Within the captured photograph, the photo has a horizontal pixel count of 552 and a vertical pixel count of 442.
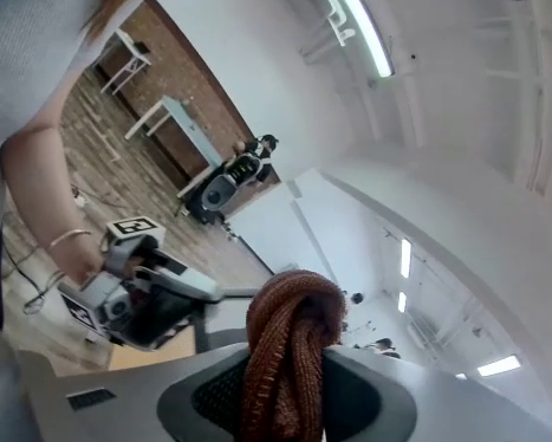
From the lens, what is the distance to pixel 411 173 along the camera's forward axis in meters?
2.002

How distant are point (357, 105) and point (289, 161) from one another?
1.783m

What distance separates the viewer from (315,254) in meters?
4.890

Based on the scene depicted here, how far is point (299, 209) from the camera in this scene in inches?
166.94

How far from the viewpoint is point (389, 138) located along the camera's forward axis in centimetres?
293.0

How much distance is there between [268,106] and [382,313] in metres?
7.245

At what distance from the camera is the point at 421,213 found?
148.8 centimetres

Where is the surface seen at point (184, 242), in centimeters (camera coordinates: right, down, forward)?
(-117.3, 25.1, 218.4)

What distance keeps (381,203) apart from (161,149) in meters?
3.530

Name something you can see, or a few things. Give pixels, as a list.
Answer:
- cloth (285, 375)

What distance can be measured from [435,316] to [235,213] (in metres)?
5.873

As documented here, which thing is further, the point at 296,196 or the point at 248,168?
the point at 296,196

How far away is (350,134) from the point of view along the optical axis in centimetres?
368.0

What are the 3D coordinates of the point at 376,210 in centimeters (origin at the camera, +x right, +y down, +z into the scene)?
(125.7, -16.1, 209.6)

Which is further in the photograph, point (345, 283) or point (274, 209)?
point (345, 283)

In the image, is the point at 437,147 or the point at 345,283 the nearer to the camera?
the point at 437,147

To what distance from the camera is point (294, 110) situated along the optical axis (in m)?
3.372

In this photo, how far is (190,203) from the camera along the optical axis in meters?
2.522
